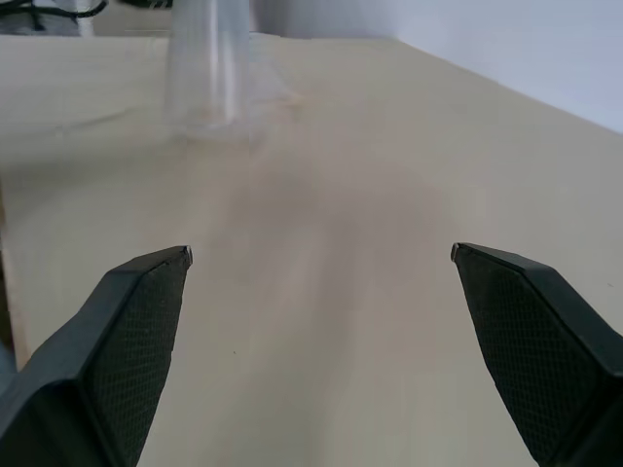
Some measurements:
**how far is it pixel 303,119 to pixel 302,128
Options: 31 mm | 19 mm | 49 mm**
31 mm

**Quick sanity check: pixel 533,295 more than 30 mm out from the camera?
Options: No | Yes**
Yes

**Camera-to-pixel 516,346 range?
Options: 18 mm | 73 mm | 9 mm | 36 mm**
73 mm

**Out of pixel 302,128 and pixel 98,368, which is closer in?
Options: pixel 302,128 | pixel 98,368**
pixel 98,368

**Between pixel 303,119 and pixel 478,249, which is further from where the shot was taken?
Options: pixel 478,249 | pixel 303,119**
pixel 303,119

**Can you tell how far pixel 146,322 is from the camera?
Options: 48 mm | 73 mm**
73 mm

